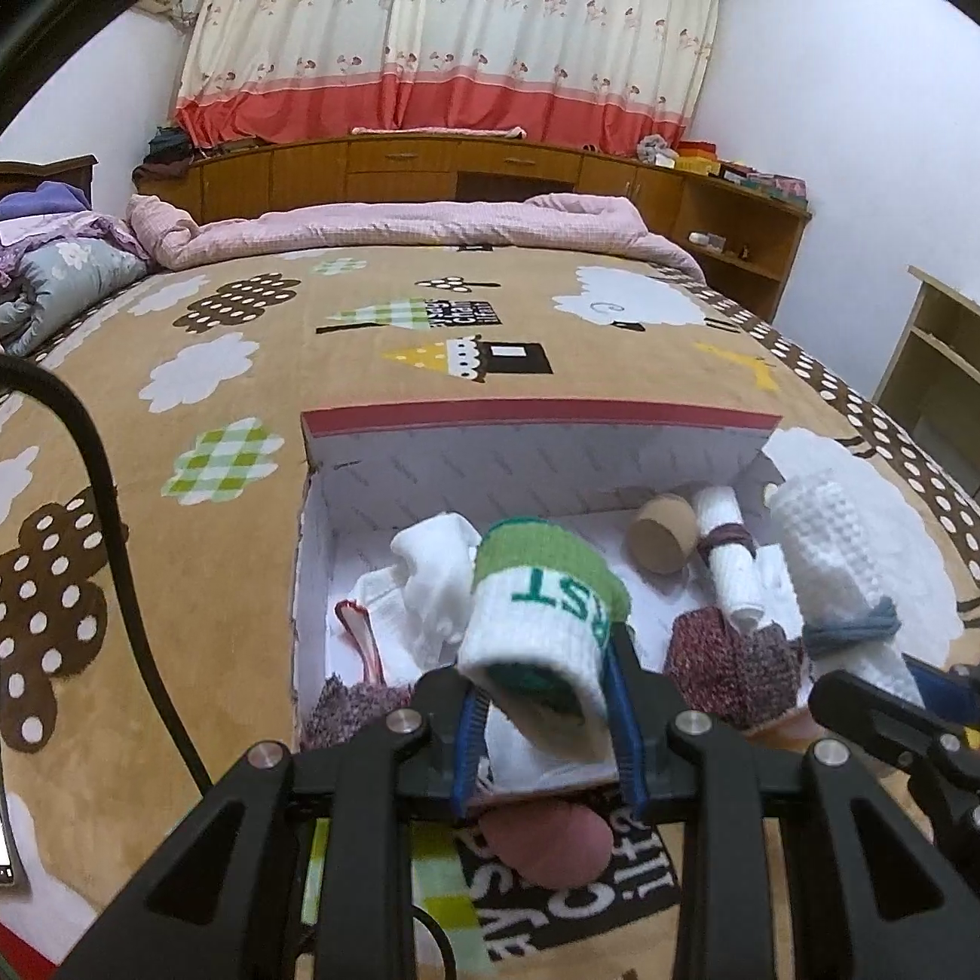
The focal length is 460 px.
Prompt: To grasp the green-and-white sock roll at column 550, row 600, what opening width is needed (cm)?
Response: 3.1 centimetres

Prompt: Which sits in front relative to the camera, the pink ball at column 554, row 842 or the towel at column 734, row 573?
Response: the pink ball

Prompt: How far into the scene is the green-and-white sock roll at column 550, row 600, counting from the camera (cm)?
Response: 9.8 centimetres

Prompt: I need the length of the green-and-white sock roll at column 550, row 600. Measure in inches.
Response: 2.1 inches

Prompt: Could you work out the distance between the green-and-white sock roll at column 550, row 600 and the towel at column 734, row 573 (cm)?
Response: 16.5 centimetres

